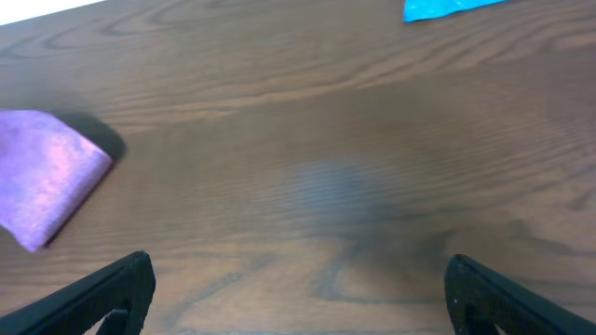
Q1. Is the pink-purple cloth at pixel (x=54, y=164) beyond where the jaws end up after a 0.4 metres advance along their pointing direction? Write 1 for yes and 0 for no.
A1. 0

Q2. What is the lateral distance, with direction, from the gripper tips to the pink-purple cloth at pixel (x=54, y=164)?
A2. Something like 0.26 metres left.

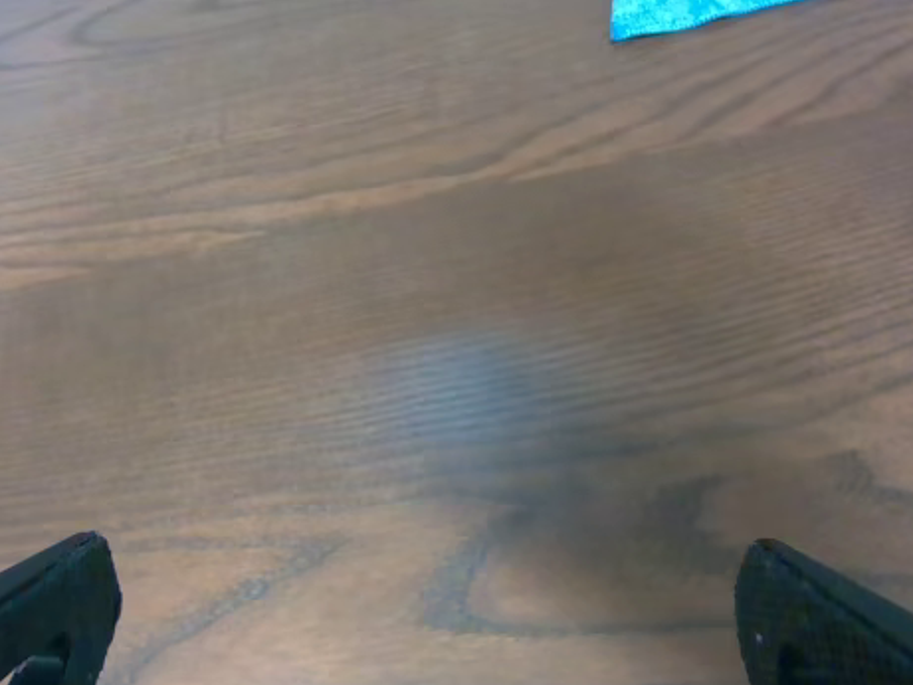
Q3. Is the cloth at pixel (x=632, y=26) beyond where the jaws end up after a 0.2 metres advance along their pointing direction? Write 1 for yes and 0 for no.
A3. 1

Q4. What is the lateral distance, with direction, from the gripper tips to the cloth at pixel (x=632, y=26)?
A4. Something like 0.13 metres right.

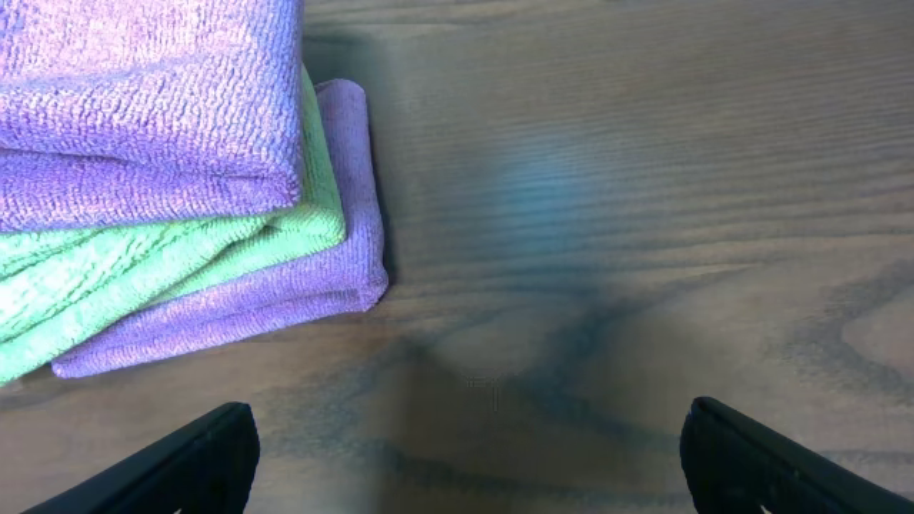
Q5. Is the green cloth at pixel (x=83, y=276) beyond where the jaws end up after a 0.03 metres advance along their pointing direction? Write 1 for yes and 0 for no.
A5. 1

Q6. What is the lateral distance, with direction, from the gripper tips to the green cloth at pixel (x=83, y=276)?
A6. Something like 0.13 metres left.

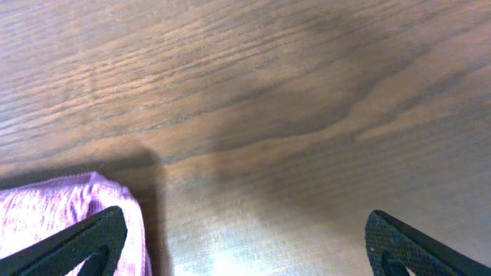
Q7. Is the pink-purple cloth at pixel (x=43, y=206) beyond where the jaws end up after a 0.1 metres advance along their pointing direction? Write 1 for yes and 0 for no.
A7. 0

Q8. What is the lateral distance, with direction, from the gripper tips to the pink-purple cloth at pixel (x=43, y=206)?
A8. Something like 0.14 metres left.

